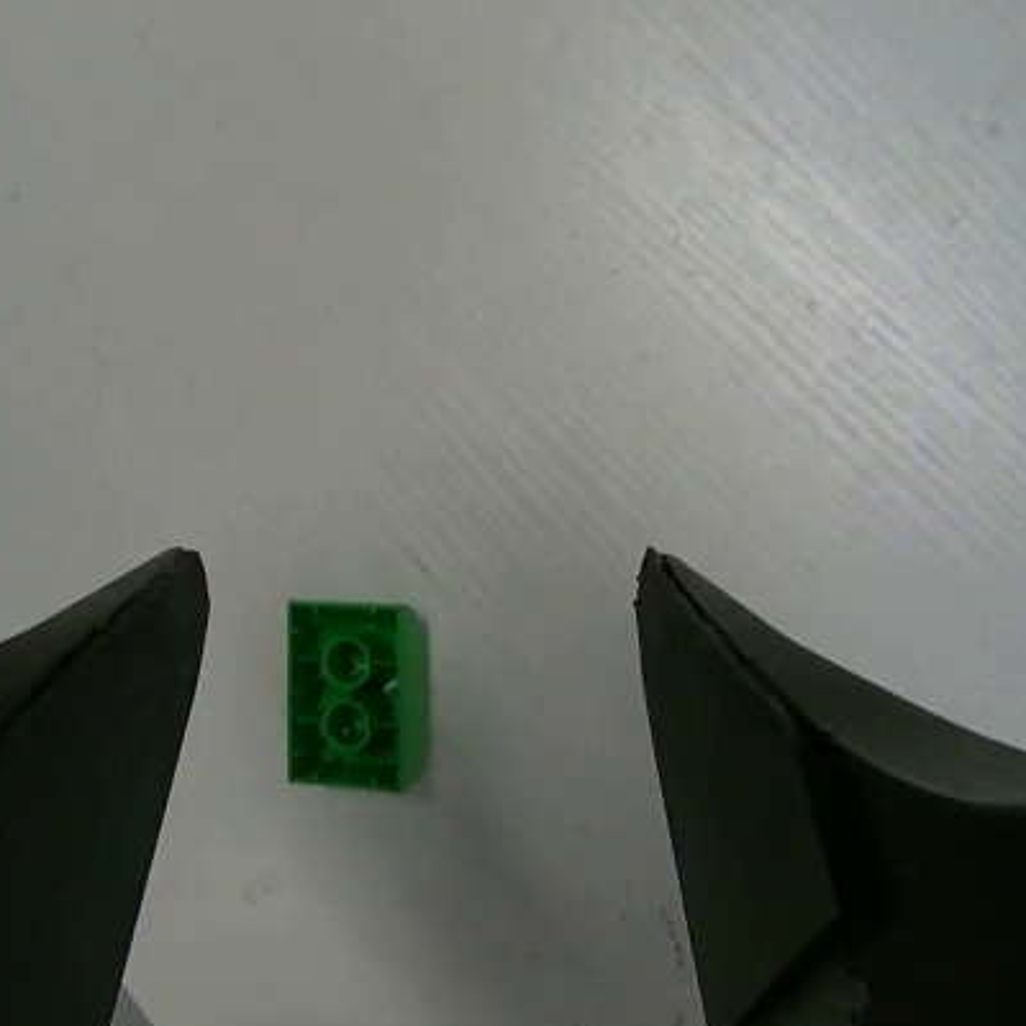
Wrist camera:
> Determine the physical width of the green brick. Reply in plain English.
The estimated width of the green brick is 3.6 centimeters.
